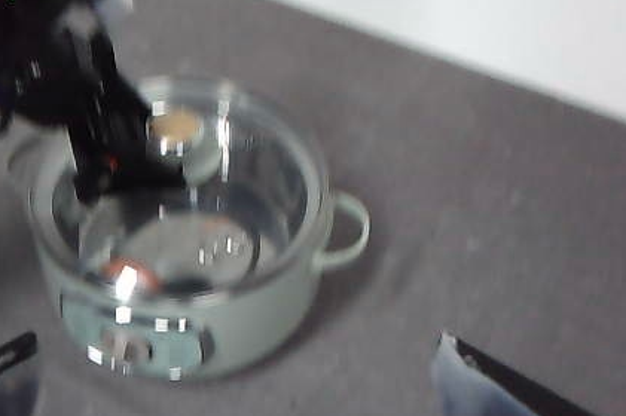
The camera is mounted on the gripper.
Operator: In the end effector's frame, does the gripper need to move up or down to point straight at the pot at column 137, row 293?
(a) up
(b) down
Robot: b
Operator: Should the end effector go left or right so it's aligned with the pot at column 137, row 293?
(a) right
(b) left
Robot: b
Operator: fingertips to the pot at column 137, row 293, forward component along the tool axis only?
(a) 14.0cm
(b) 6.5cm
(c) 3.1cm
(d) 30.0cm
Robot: d
